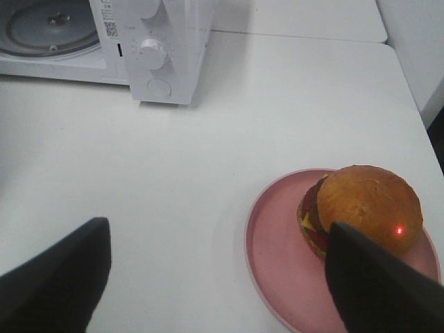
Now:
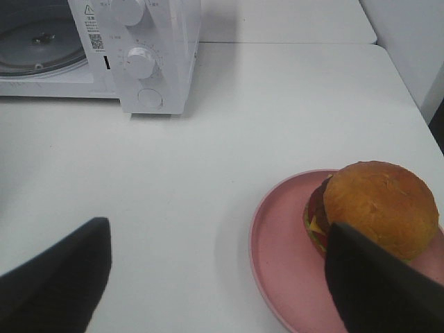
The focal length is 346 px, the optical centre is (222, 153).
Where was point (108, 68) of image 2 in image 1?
[121, 55]
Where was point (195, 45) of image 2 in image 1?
[207, 34]
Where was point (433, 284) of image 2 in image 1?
on the gripper
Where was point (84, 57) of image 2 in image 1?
[97, 42]
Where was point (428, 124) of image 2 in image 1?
[426, 129]
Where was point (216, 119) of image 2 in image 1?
[221, 111]
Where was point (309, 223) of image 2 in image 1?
[302, 219]
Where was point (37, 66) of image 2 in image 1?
[51, 48]
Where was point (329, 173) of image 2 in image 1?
[326, 173]
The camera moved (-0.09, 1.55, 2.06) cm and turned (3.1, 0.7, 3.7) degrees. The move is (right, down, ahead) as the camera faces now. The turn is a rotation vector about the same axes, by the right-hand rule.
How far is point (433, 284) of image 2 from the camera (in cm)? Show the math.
In image 1: it moves with the camera, so can't triangulate
Depth by eye ≈ 8.7 cm
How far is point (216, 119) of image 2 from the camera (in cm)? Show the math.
In image 1: (221, 111)
Lens distortion: small
With the camera's turn undone = (221, 111) rotated by (-3.1, -0.7, -3.7) degrees = (215, 130)
Disparity in y = 130 - 119 = 11 px
Pixels from centre = 130 - 153 = -23 px
Depth = (focal length × move down - pixels from centre × move ahead) / disparity = (346 × 1.55 - (-23) × 2.06) / 11 = (536.3 - (-47.38)) / 11 = 583.68 / 11 = 53.1 cm
